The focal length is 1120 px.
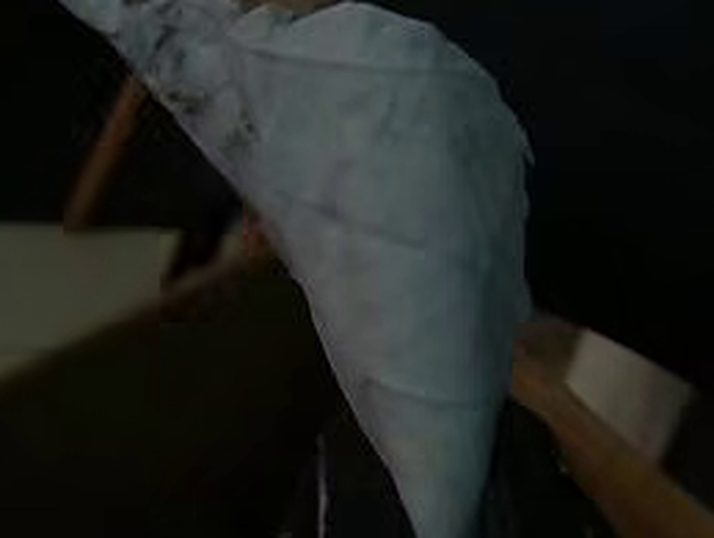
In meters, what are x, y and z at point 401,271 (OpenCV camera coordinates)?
(0.003, 0.000, 0.088)

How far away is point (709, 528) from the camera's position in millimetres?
362

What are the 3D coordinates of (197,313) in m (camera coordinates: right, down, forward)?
(-0.062, 0.017, 0.430)

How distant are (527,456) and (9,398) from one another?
328 mm

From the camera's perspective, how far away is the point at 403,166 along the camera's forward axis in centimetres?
8.8

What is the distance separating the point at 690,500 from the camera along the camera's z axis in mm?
369

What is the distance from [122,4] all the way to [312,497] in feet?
0.18

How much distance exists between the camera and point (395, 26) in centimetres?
9.2

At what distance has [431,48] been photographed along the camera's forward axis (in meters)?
0.09

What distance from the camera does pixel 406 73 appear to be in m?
0.09

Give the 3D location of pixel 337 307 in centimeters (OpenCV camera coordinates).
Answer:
(-0.2, 0.3, 9.1)

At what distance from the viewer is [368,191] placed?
0.09 meters

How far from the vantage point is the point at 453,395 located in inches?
3.41

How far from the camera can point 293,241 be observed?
3.75 inches
